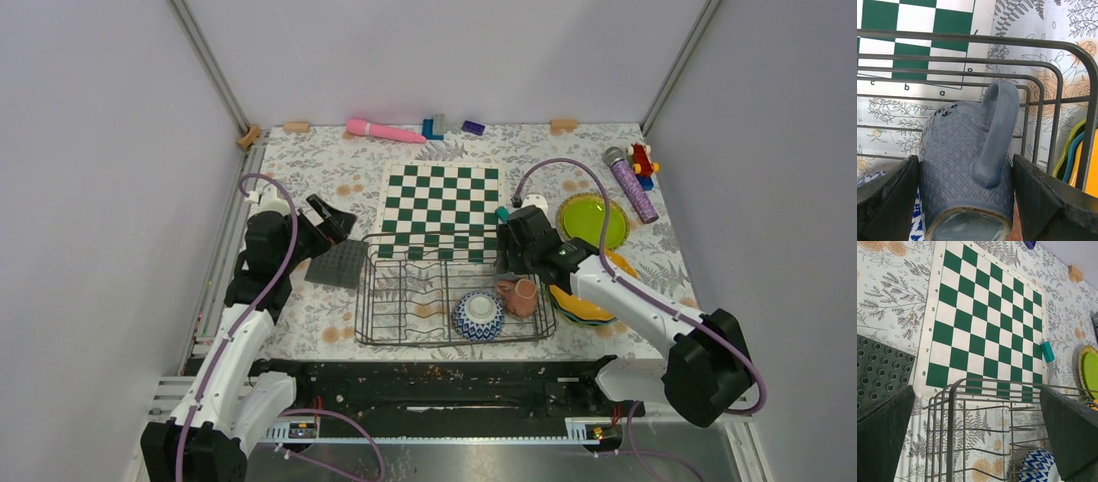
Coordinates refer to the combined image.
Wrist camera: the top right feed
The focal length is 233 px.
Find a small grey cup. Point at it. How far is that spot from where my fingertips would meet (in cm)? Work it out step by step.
Where the fingertips would meet: pixel (965, 160), depth ≈ 14.9 cm
Small grey cup: pixel (971, 172), depth ≈ 11.9 cm
Forward = object depth - fingertip depth = 11.9 - 14.9 = -3.0 cm
Right of the fingertips ≈ 0.3 cm
Down from the fingertips ≈ 0.3 cm
Distance = √(forward² + right² + down²) = √((-3.0)² + 0.3² + 0.3²) = 3.0 cm
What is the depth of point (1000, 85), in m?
0.12
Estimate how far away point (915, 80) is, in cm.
23.7
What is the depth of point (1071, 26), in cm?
21.8
